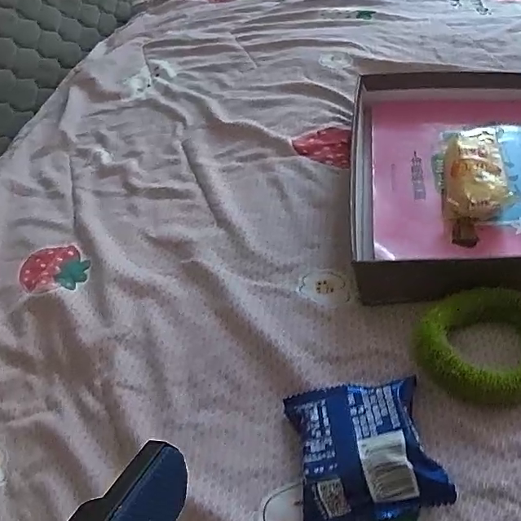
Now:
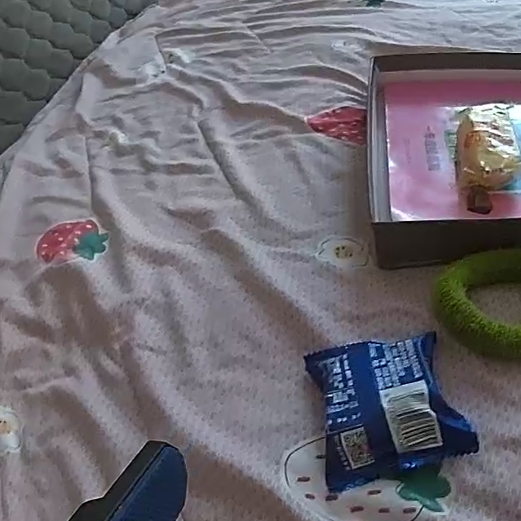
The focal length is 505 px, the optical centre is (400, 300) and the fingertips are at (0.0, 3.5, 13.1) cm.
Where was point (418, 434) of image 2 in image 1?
[394, 485]
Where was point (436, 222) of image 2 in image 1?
[419, 261]
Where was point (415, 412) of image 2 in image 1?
[391, 464]
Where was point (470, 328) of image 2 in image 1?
[450, 374]
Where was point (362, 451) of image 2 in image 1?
[339, 501]
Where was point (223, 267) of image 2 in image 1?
[204, 301]
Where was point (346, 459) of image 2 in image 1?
[323, 508]
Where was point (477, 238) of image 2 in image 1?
[461, 274]
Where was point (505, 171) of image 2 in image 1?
[491, 204]
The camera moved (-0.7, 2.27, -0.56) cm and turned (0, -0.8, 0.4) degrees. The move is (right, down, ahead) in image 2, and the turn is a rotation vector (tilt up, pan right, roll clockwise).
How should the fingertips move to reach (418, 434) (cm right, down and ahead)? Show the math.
Same point in image 1: (394, 485)
Lens distortion: too large to triangulate
Depth ≈ 22.2 cm
Right of the camera ≈ 0.8 cm
Down from the camera ≈ 6.1 cm
From the fingertips = (right, down, depth) - fingertips = (0.8, 6.1, 22.2) - (0.0, 3.5, 13.1) = (0.8, 2.6, 9.1) cm
Would closing now pinch that exact spot? no
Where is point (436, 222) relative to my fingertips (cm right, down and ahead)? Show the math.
Same point in image 1: (419, 261)
Lens distortion: small
With the camera's turn undone = (419, 261) rotated by (0, 0.8, -0.4) degrees = (426, 261)
Parallax in y = 261 - 222 = 39 px
Pixels from centre = 261 - 300 = -39 px
Depth = (focal length × move down - pixels from centre × move ahead) / parallax = (505 × 2.27 - (-39) × (-0.56)) / 39 = (1146.35 - 21.84) / 39 = 1124.51 / 39 = 28.8 cm
Right of the camera = (x - centre x) × depth / focal length = (436 - 400) × 28.8 / 505 = 2.1 cm
Down from the camera = (y - centre y) × depth / focal length = (222 - 300) × 28.8 / 505 = -4.4 cm
From the fingertips = (right, down, depth) - fingertips = (2.1, -4.4, 28.8) - (0.0, 3.5, 13.1) = (2.1, -7.9, 15.7) cm
Would closing now pinch that exact spot? no
